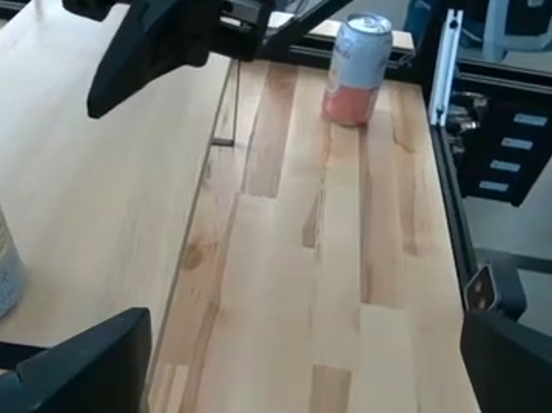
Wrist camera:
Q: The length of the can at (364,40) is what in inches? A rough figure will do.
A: About 5in, I think.
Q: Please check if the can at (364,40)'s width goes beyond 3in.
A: no
